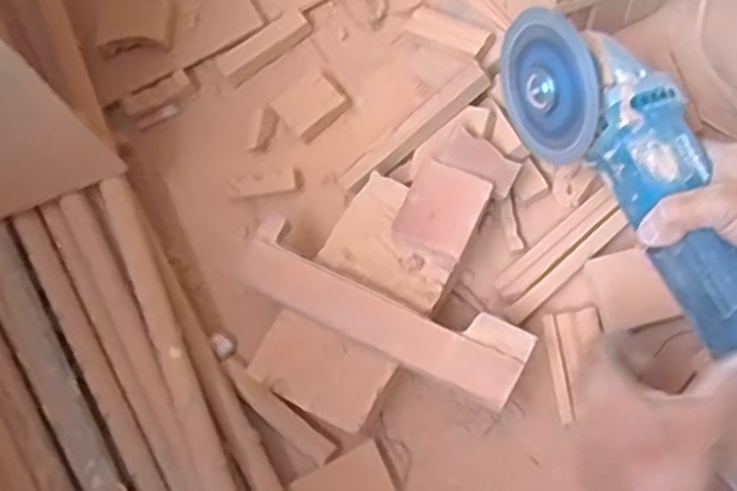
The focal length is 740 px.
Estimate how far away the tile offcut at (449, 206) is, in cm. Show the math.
Opposite edges: (460, 169), (420, 253)
Actual size ≈ 7.2 cm
Size in the image = sqrt((460 - 420)^2 + (253 - 169)^2) = 93 px
Depth = focal length * actual size / size in the image = 740 * 7.2 / 93 = 57.3 cm
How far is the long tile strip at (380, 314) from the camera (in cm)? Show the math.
Opposite edges: (244, 246), (521, 376)
Actual size ≈ 23.3 cm
Size in the image = sqrt((521 - 244)^2 + (376 - 246)^2) = 306 px
Depth = focal length * actual size / size in the image = 740 * 23.3 / 306 = 56.3 cm
